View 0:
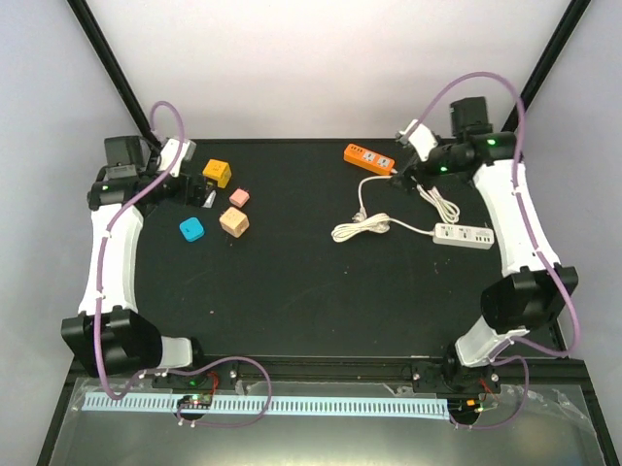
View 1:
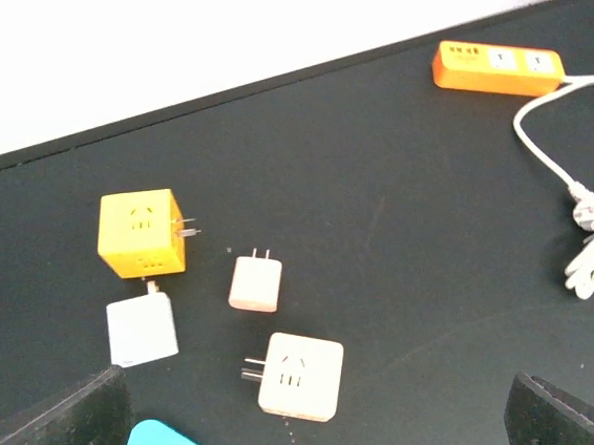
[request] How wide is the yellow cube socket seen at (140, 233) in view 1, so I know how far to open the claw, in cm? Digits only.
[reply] 8.4
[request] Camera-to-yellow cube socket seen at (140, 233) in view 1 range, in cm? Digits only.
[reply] 34.7
